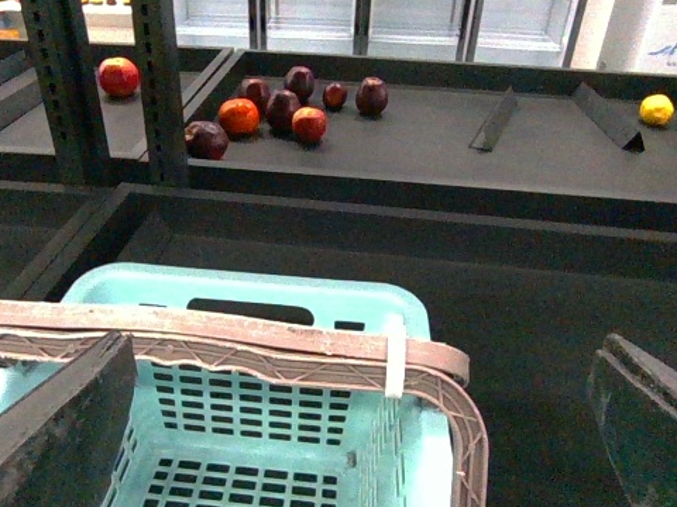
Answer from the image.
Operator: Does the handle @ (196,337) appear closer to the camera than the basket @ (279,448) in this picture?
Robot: Yes.
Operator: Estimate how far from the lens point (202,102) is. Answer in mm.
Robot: 1200
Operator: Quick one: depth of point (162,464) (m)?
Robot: 0.531
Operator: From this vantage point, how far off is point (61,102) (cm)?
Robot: 80.1
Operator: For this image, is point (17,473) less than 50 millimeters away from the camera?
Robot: No.
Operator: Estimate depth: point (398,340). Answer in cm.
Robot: 25.0
